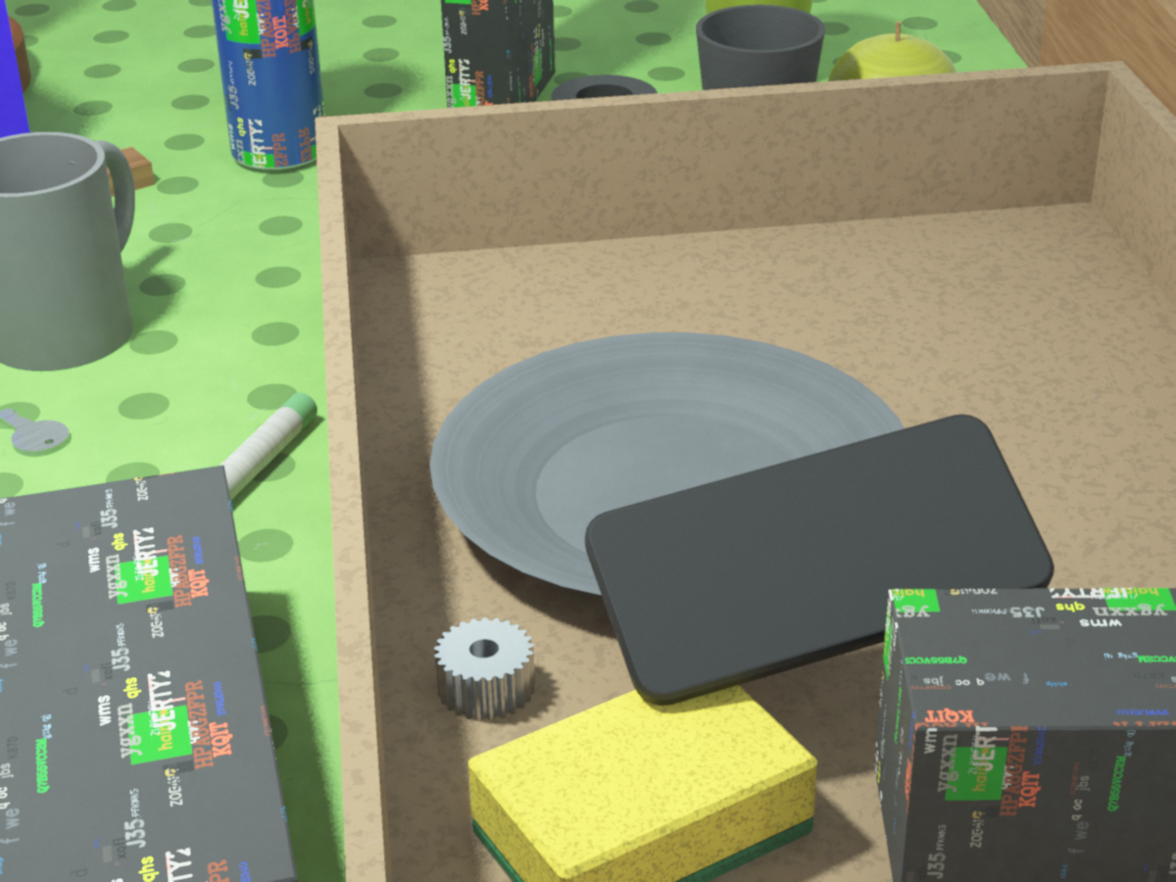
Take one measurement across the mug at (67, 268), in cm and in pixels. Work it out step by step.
Real size ≈ 10.8 cm
Endpoints: (67, 133), (67, 368)
Size in pixels = 368 − 133 = 235 px
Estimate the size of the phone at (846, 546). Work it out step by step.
Real size ≈ 14.8 cm
Endpoints: (608, 617), (1021, 495)
Size in pixels = √((1021 − 608)² + (617 − 495)²) = 431 px
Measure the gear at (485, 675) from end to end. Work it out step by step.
Real size ≈ 3.6 cm
Endpoints: (482, 619), (488, 718)
Size in pixels = √((488 − 482)² + (718 − 619)²) = 99 px
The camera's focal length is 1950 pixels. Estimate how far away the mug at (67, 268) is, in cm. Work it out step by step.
Depth = focal length × real size / size in pixels = 1950 × 10.8 / 235 = 89.6 cm
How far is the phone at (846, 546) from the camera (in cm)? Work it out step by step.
Depth = focal length × real size / size in pixels = 1950 × 14.8 / 431 = 67.0 cm
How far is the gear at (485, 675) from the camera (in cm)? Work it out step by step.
Depth = focal length × real size / size in pixels = 1950 × 3.6 / 99 = 70.9 cm
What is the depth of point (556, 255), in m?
0.97
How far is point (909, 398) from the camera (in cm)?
84.8
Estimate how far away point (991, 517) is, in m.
0.66
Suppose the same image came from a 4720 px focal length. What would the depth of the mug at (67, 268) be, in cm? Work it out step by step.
Depth = focal length × real size / size in pixels = 4720 × 10.8 / 235 = 216.9 cm
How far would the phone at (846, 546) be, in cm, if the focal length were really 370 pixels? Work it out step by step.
Depth = focal length × real size / size in pixels = 370 × 14.8 / 431 = 12.7 cm
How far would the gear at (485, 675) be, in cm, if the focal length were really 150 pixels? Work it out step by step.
Depth = focal length × real size / size in pixels = 150 × 3.6 / 99 = 5.5 cm
